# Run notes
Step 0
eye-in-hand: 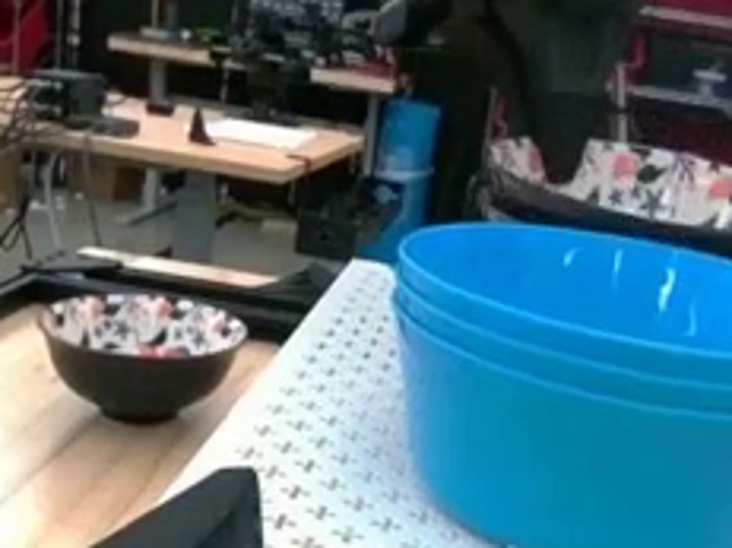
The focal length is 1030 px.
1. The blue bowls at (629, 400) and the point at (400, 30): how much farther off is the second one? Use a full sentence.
The difference in camera distance, the point at (400, 30) minus the blue bowls at (629, 400), is 255 mm.
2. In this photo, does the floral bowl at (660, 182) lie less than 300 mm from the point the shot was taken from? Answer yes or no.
No.
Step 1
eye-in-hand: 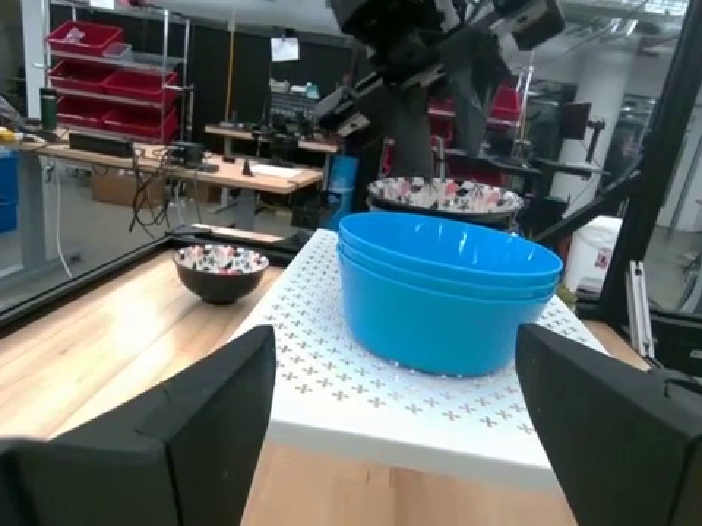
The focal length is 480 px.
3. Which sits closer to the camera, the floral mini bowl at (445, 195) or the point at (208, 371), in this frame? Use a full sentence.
In the comparison between the floral mini bowl at (445, 195) and the point at (208, 371), the closer to the camera is the point at (208, 371).
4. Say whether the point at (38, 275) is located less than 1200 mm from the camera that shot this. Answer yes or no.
No.
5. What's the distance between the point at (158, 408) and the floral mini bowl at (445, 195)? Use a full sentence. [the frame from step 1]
distance from the point at (158, 408) to the floral mini bowl at (445, 195) is roughly 327 mm
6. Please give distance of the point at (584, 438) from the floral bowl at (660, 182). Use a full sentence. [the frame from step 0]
The Euclidean distance from the point at (584, 438) to the floral bowl at (660, 182) measures 232 mm.
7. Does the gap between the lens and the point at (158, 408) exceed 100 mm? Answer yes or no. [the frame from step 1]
No.
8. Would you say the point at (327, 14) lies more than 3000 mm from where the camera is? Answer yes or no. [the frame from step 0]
Yes.
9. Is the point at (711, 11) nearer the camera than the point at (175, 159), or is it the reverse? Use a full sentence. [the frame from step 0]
When the point at (711, 11) and the point at (175, 159) are compared by distance to the camera, the closer is the point at (175, 159).
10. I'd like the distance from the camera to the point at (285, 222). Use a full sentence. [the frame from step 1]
From where the picture was taken, the point at (285, 222) is about 3138 mm away.
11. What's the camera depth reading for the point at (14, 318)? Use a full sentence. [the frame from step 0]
The camera is separated from the point at (14, 318) by 778 mm.
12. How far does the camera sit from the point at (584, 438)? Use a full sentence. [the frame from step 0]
The point at (584, 438) sits 212 mm from the camera.
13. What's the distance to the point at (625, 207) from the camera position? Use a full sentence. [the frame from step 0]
The camera depth at the point at (625, 207) is 408 mm.
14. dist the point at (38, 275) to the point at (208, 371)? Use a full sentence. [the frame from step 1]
The vector from the point at (38, 275) to the point at (208, 371) has a length of 3277 mm.
